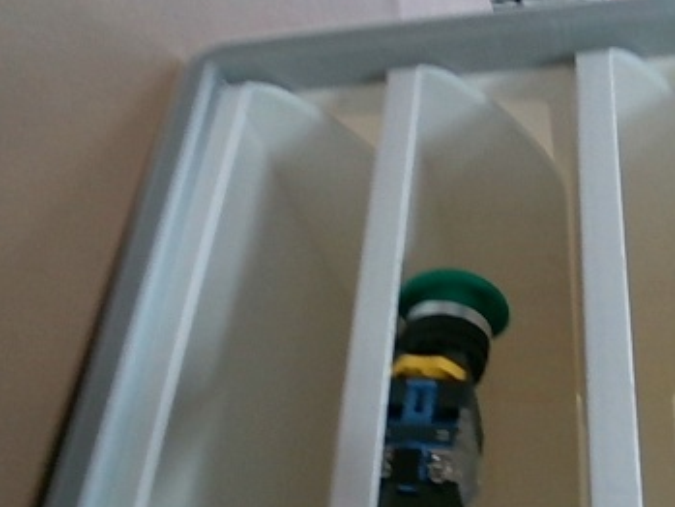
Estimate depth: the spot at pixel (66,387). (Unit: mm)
About 224 mm.
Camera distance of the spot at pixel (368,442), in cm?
Approximately 19.2 cm.
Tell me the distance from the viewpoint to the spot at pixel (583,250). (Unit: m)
0.210 m from the camera.
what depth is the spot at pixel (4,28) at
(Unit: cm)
That's 20.5 cm.
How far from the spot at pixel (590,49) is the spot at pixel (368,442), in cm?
About 15.8 cm.
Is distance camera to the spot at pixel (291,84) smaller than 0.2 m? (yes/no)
no
